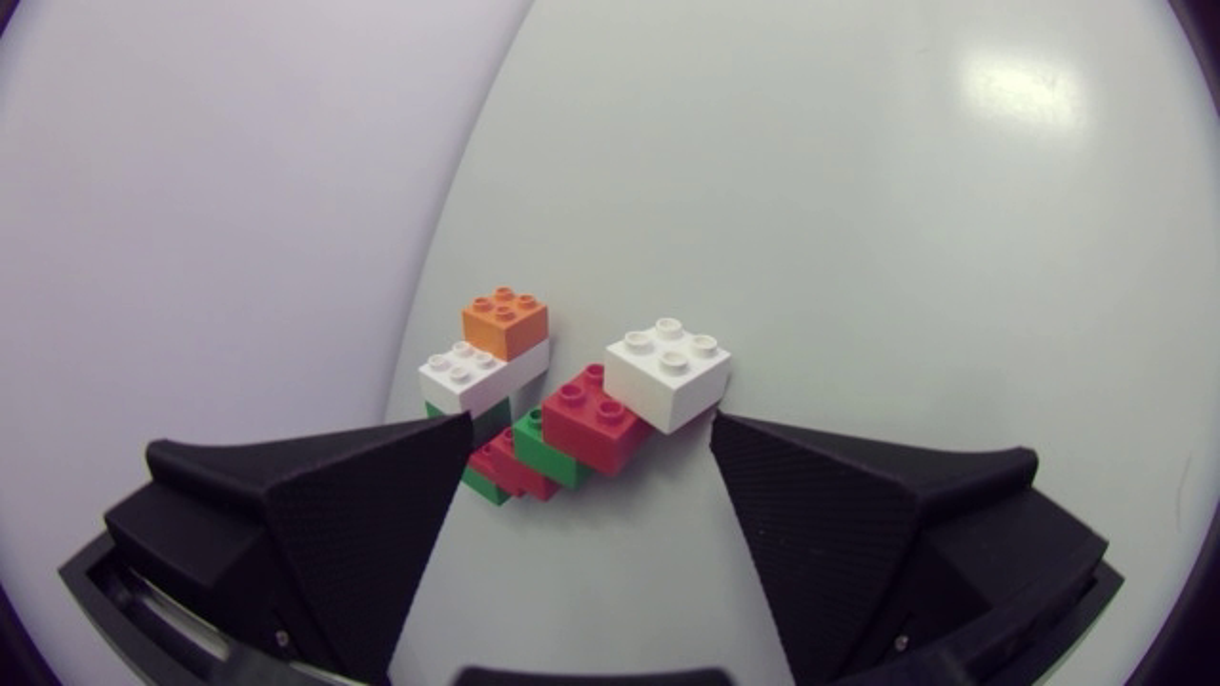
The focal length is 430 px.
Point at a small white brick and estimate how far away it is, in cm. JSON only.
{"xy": [668, 363], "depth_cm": 13.4}
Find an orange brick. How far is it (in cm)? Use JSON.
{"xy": [506, 326], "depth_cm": 19.9}
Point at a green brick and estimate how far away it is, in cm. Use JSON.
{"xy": [540, 456], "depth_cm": 16.2}
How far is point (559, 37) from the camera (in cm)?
32.5
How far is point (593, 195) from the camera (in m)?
0.235
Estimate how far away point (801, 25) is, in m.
0.148
